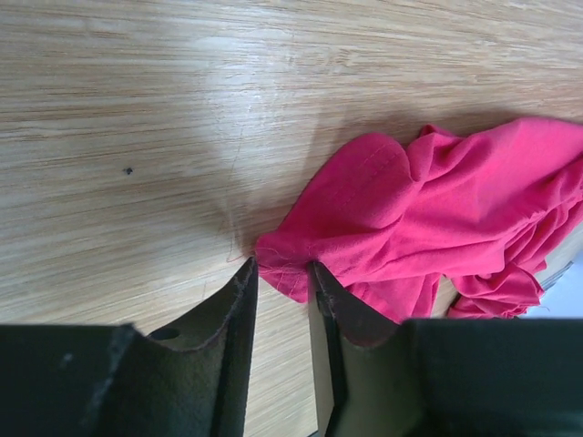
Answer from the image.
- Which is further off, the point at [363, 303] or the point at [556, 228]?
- The point at [556, 228] is more distant.
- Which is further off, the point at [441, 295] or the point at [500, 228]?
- The point at [441, 295] is more distant.
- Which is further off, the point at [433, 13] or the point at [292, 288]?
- The point at [292, 288] is more distant.
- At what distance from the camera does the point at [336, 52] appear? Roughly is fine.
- 0.12 m, roughly.
